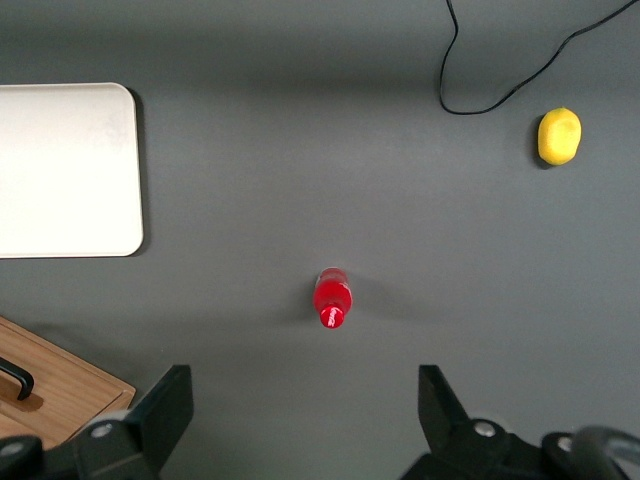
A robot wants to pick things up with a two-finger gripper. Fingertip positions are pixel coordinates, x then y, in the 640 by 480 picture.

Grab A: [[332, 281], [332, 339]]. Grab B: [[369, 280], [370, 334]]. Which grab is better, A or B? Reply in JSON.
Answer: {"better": "A", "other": "misses"}

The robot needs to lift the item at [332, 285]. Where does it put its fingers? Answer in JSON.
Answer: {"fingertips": [[311, 288], [348, 335]]}

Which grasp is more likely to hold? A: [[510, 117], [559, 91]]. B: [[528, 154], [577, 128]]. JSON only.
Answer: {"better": "B", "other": "misses"}

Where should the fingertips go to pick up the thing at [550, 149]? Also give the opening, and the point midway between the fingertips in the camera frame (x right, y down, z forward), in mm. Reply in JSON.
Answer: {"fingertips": [[523, 138], [582, 136]], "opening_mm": 89, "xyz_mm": [347, -157, 582]}

